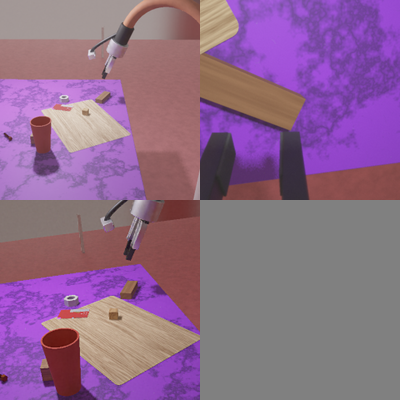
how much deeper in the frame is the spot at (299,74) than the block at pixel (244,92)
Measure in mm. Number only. 30
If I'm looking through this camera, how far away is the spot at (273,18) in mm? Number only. 198
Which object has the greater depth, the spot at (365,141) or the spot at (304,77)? spot at (365,141)
